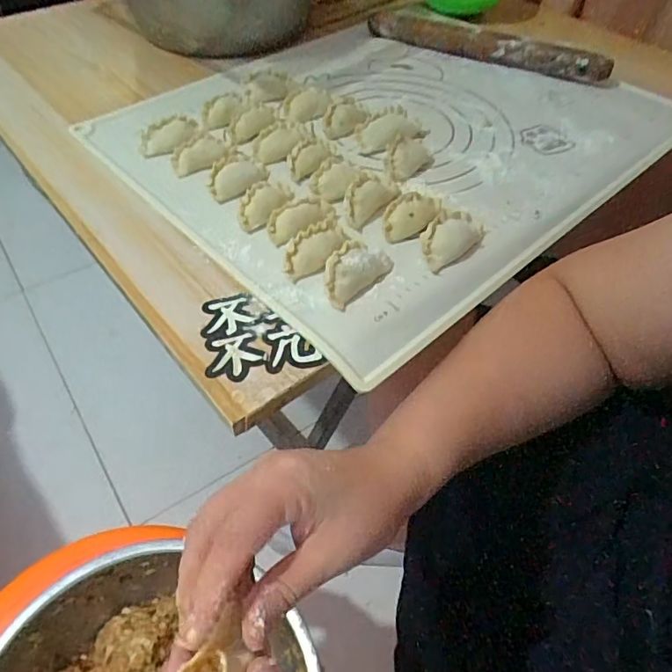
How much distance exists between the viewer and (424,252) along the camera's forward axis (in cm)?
38.2

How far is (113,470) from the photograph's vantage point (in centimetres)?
85.0

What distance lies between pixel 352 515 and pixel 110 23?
2.264ft

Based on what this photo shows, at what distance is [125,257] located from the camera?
387mm

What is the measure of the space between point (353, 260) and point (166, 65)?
1.378 ft

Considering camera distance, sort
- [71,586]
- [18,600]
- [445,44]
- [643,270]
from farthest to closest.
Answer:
[445,44] → [18,600] → [71,586] → [643,270]

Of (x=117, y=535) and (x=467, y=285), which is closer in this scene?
(x=467, y=285)

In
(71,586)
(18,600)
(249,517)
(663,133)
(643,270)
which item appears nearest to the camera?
(249,517)

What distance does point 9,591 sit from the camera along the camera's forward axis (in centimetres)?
45.7

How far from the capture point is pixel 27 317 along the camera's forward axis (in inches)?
42.28

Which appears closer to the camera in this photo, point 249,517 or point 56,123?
point 249,517

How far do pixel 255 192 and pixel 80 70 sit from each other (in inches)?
12.71

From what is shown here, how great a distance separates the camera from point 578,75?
57.3cm

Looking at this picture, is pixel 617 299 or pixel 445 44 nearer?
pixel 617 299

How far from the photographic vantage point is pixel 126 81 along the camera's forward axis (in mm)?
575

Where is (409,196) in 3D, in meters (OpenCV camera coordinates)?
(0.057, -0.108, 0.411)

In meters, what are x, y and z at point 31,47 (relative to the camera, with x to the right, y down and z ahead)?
(-0.353, -0.335, 0.613)

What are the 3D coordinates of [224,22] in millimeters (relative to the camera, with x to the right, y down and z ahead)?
(-137, -386, 652)

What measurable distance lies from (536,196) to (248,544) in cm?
36.4

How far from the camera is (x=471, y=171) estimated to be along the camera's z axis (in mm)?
469

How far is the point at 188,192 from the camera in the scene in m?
0.435

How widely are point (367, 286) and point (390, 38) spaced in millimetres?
442

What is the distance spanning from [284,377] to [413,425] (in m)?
0.083
